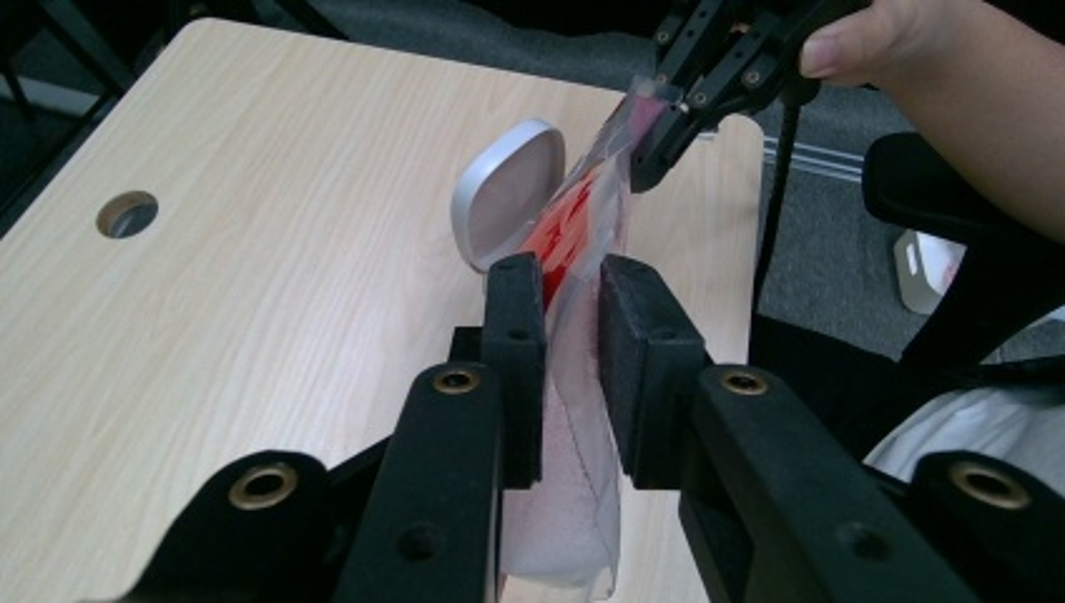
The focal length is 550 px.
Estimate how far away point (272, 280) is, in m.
0.425
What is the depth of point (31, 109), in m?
1.322
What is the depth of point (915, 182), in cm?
40.3
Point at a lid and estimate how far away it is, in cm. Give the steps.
Location: (511, 179)
Edge pixels: (463, 252), (548, 125)
Size in pixels = sqrt((548 - 463)^2 + (252 - 125)^2) = 153 px
Real size: about 7.4 cm
Depth = focal length * real size / size in pixels = 550 * 7.4 / 153 = 26.6 cm
